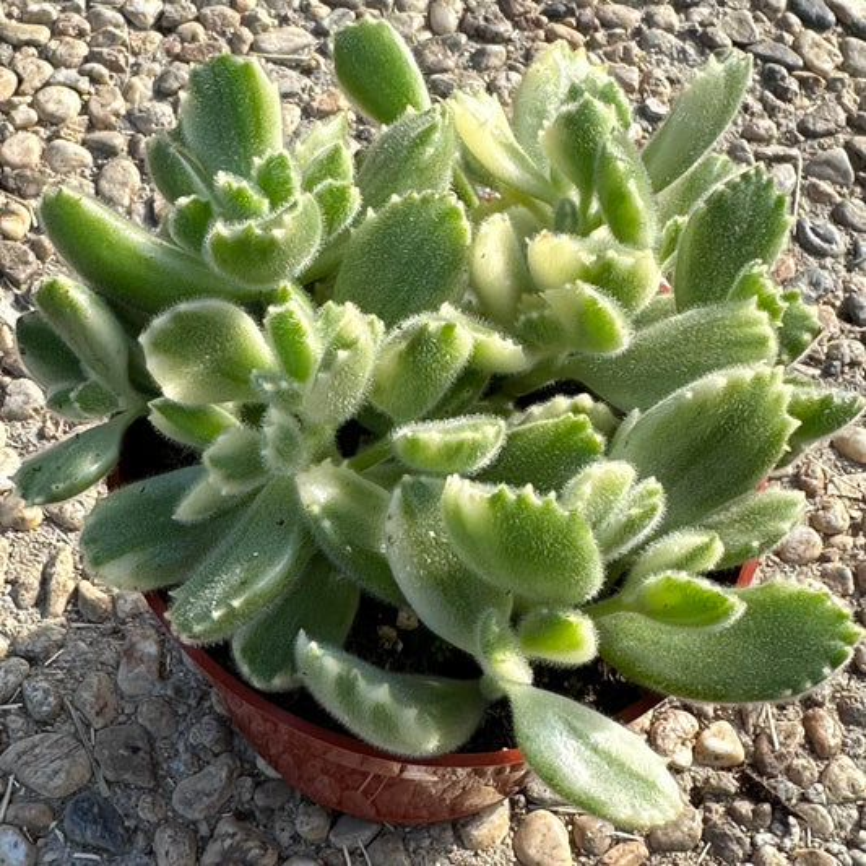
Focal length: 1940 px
Prompt: will need to grip the succulent rosette at (452, 403), how wide is it
(Unit: cm)
Response: About 16cm

Prompt: Camera-to-succulent rosette at (452, 403) range, in cm?
Response: About 35cm

Prompt: Estimate the distance between the camera and the leaf with toothed tip at (735, 647). (Unit: cm)
Response: About 33cm

